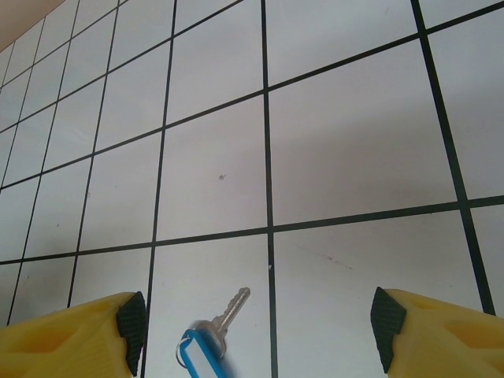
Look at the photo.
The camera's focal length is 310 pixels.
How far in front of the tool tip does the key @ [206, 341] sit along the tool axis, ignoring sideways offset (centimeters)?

5.8 centimeters

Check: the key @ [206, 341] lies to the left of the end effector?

yes

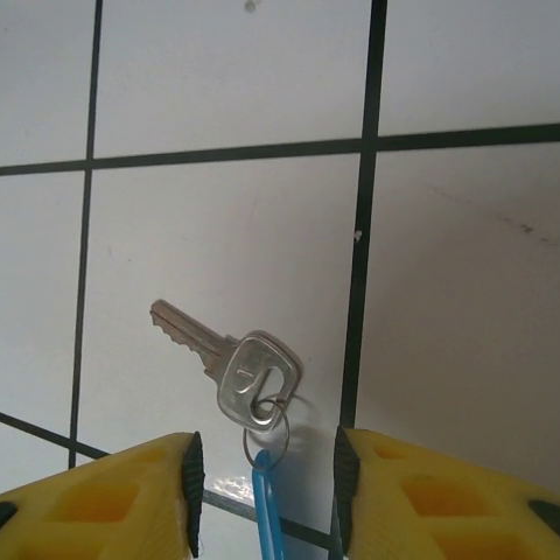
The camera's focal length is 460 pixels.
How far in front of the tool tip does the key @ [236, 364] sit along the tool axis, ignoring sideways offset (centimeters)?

3.8 centimeters

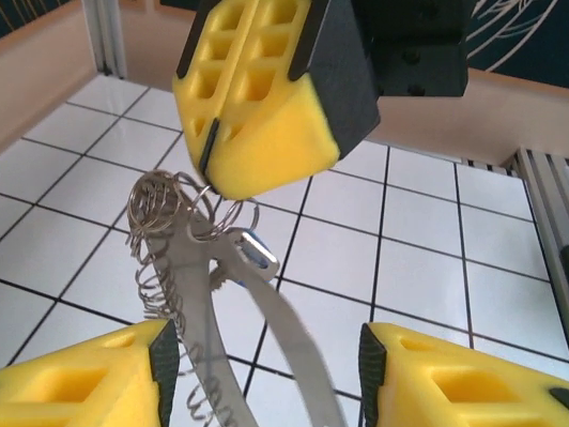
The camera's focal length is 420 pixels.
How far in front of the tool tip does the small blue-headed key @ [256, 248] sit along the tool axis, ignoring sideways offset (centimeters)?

5.3 centimeters

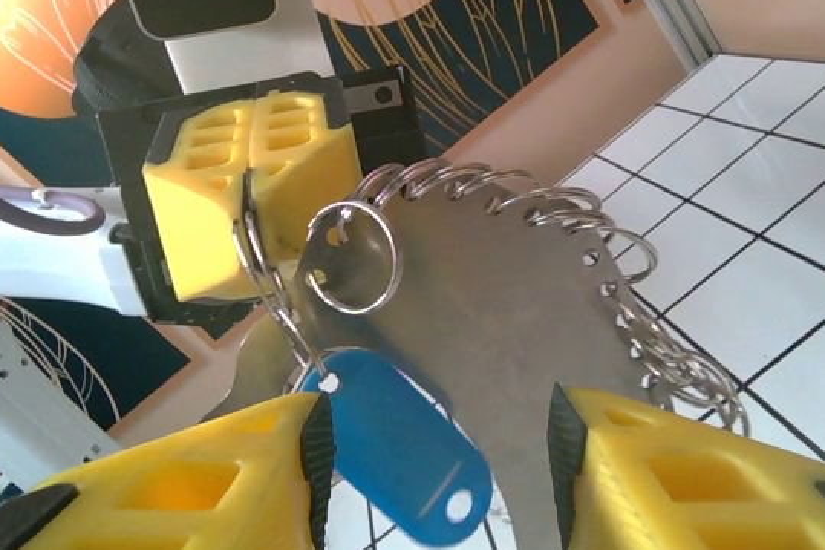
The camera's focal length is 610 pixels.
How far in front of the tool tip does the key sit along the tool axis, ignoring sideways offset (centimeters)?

2.5 centimeters

